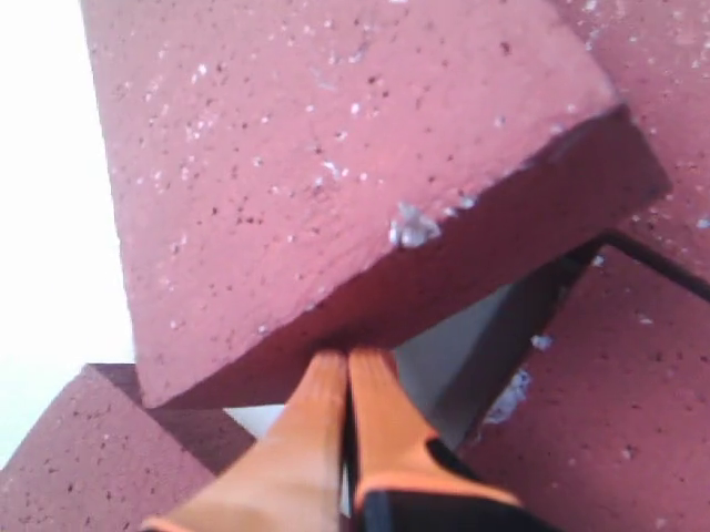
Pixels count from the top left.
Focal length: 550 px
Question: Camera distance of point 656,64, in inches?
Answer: Around 6.5 in

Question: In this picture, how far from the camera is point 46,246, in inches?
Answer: Around 9.5 in

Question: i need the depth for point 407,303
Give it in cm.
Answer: Around 11.6 cm

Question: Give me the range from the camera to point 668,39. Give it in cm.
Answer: Around 16.6 cm

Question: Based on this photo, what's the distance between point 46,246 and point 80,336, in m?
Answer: Around 0.045 m

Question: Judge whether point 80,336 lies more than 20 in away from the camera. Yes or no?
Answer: No

